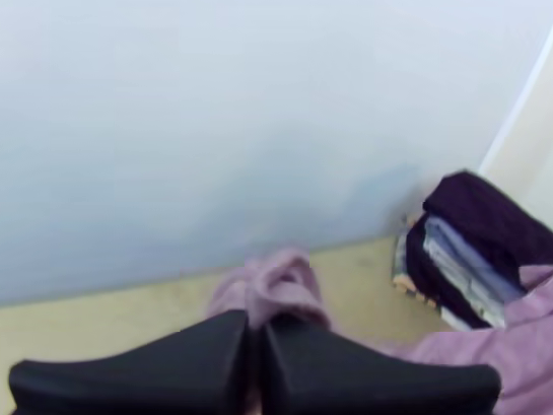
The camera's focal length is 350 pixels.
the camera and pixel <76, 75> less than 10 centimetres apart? No.
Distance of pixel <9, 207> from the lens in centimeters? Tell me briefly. Looks like 31.3 centimetres.
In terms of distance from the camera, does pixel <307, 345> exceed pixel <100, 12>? No.
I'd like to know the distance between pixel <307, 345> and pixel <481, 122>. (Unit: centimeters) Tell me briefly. I get 86.5 centimetres.
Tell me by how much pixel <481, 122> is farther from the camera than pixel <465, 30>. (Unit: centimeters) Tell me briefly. Something like 24.3 centimetres.
